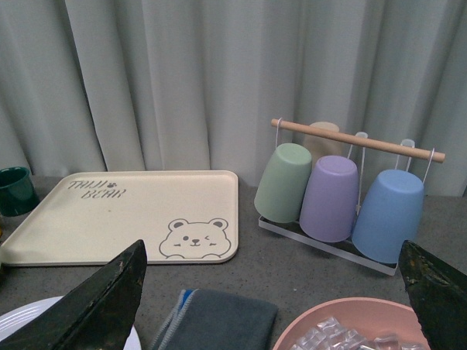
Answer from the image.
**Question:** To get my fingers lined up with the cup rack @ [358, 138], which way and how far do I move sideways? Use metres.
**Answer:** Right by 0.168 metres.

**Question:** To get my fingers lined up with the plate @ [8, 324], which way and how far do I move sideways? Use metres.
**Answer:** Left by 0.276 metres.

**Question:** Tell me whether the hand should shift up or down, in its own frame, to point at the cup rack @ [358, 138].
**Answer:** Down.

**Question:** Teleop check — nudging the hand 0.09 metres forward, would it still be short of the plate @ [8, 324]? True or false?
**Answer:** True.

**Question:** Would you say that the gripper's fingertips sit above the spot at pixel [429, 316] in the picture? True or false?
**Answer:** True.

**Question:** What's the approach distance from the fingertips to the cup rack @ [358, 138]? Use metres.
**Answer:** 0.357 metres.

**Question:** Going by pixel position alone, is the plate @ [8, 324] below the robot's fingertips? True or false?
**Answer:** True.

